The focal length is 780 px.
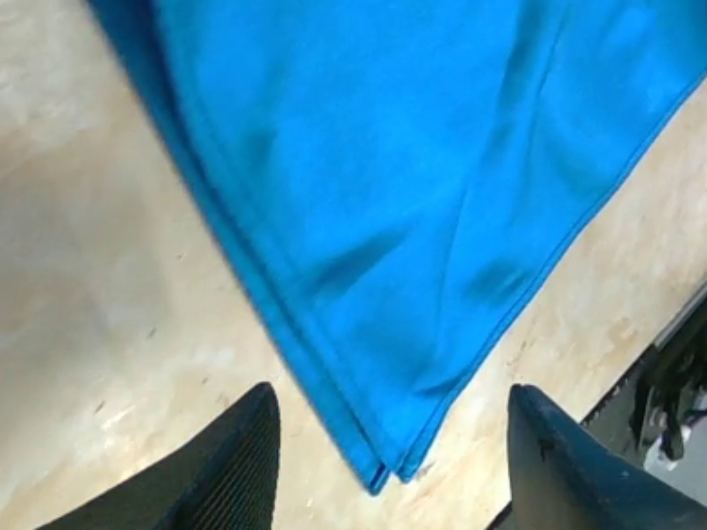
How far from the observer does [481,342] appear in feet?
0.913

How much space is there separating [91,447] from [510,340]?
0.184m

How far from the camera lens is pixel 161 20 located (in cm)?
14.2

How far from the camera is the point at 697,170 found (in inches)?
16.11

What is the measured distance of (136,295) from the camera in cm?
16.1

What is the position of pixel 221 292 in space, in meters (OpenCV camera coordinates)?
(-0.029, 0.006, 0.178)

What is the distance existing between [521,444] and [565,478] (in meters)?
0.031

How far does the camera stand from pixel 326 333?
0.210 m

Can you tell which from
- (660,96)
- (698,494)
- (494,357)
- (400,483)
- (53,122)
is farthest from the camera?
(698,494)

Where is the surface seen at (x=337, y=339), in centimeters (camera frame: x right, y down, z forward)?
(-0.4, 2.1, 21.5)

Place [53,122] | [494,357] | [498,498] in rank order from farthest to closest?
[498,498], [494,357], [53,122]

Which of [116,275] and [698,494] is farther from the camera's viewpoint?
[698,494]

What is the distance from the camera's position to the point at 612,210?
339 millimetres

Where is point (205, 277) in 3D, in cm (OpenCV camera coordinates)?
(-3.2, 0.3, 17.3)

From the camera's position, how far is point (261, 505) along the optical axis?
122mm

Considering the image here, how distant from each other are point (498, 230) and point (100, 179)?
0.491 feet

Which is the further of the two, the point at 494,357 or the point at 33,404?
the point at 494,357

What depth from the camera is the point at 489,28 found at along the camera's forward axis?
21.9 cm

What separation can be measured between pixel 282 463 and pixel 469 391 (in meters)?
0.099

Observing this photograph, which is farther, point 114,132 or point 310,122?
point 310,122

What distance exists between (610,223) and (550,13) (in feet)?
0.428

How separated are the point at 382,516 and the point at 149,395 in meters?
0.131

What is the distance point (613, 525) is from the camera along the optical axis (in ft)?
0.262
